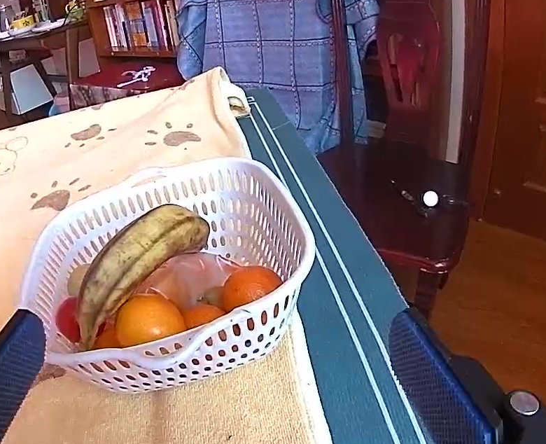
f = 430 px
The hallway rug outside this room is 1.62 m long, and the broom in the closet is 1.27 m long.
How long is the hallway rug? 1.62 m
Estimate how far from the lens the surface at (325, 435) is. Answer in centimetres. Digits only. 20.8
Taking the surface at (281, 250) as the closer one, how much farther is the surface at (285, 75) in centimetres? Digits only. 88.1
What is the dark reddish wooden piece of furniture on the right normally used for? Sitting on
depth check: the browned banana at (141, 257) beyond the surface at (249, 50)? no
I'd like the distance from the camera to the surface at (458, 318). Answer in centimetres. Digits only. 113.0
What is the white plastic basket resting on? A cloth-covered table
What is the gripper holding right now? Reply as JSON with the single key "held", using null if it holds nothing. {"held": null}
